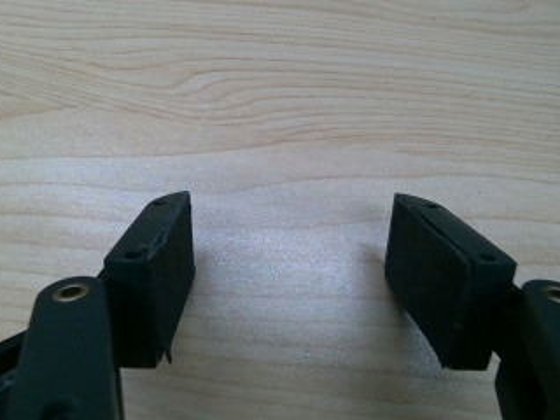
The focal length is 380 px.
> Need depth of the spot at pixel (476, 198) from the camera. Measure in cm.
~12.3 cm.
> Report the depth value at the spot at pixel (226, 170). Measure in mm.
~123 mm.
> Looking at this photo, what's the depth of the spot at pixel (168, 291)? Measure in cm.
~7.4 cm.
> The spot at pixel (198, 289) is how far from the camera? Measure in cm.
~10.3 cm.
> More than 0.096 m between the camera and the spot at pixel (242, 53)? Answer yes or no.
Yes.
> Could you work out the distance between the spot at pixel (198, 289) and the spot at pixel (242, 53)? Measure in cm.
~9.7 cm.
